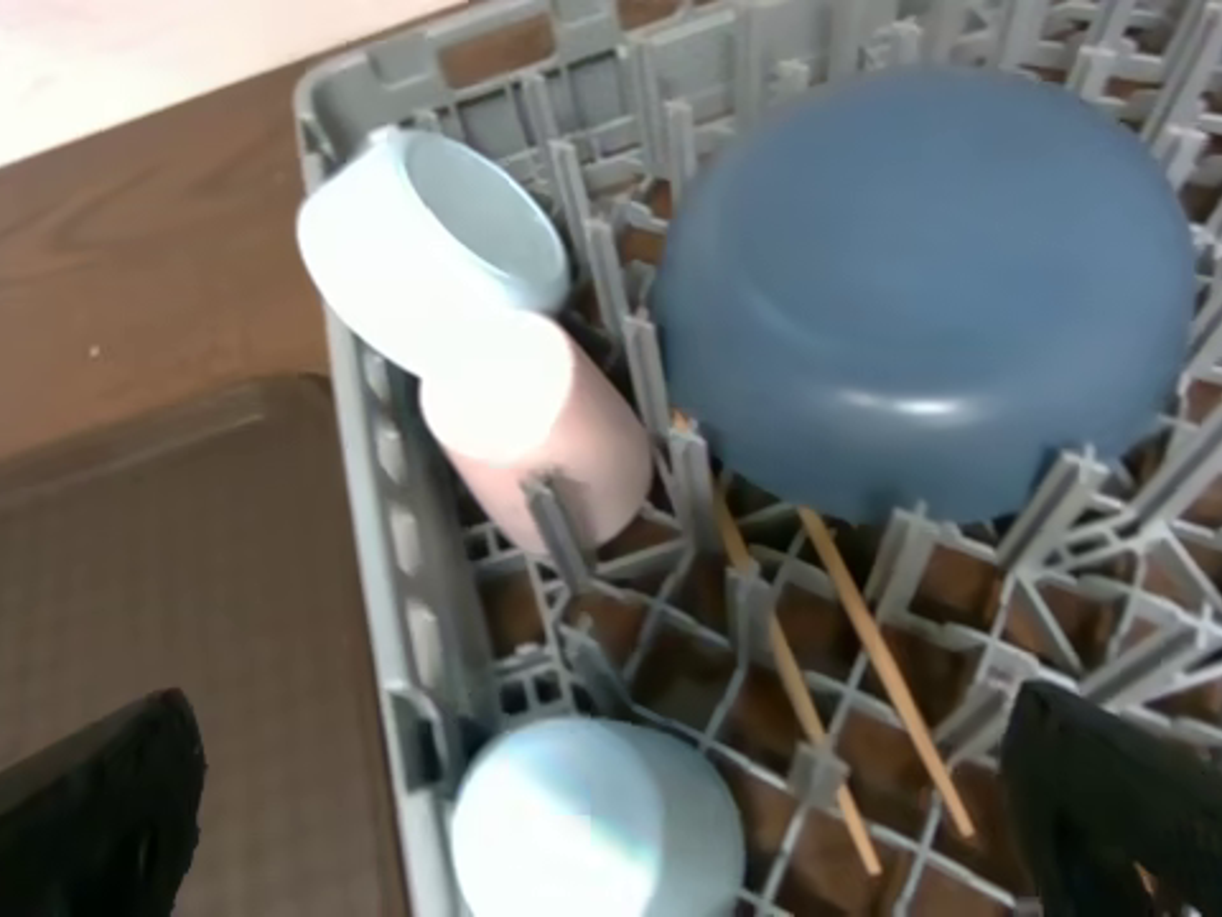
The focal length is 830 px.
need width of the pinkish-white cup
6.3 cm.
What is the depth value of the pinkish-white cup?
27.5 cm.
